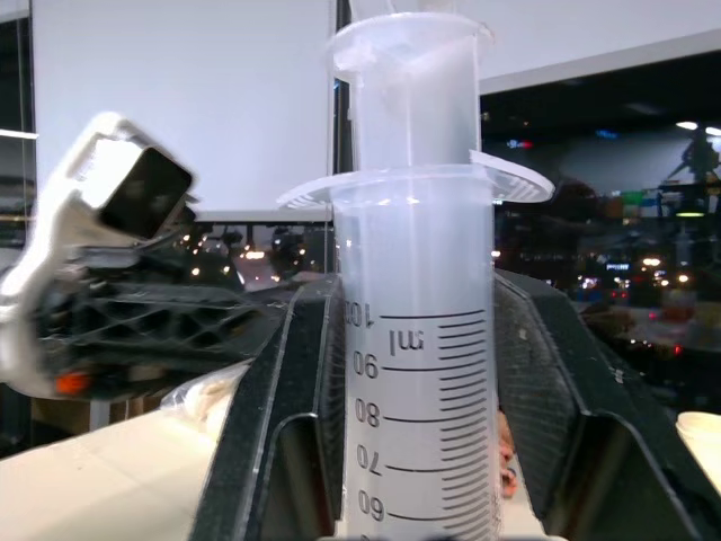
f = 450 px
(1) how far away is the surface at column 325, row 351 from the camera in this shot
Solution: 0.070 meters.
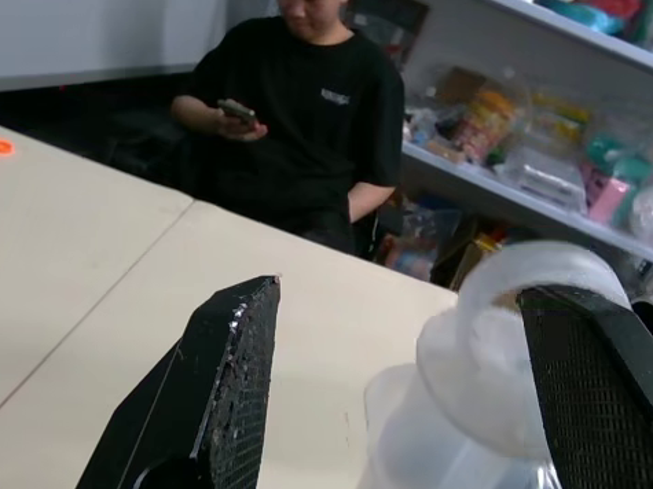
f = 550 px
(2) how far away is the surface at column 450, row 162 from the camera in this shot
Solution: 1.568 meters.
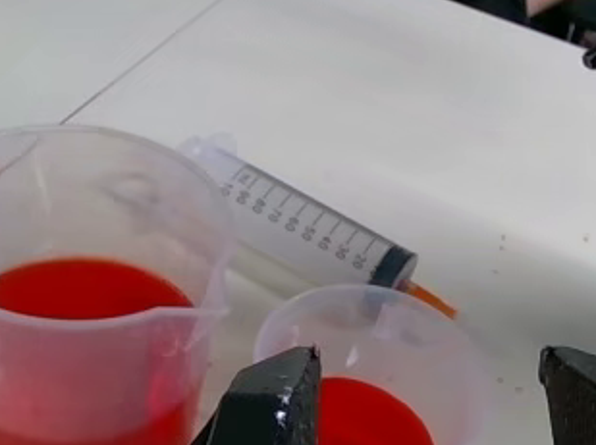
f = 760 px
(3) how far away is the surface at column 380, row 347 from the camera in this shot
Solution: 0.278 meters.
